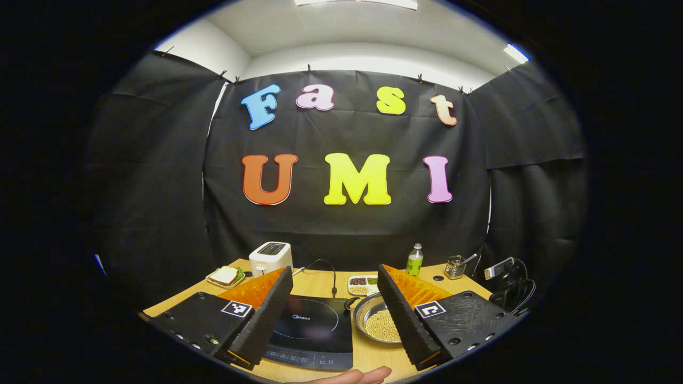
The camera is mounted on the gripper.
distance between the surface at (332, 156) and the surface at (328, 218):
35.5 cm
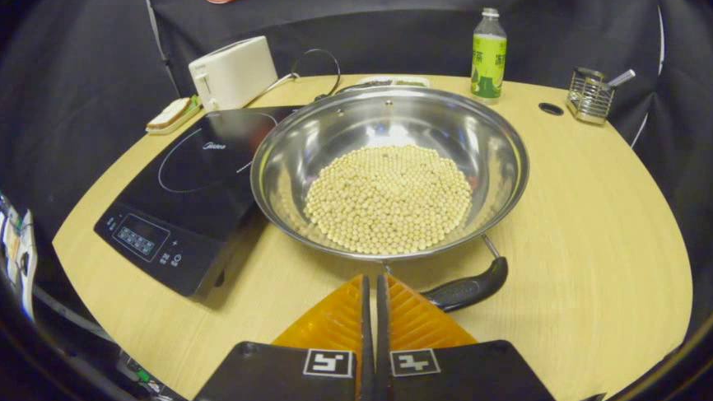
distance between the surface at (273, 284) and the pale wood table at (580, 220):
33.8 cm
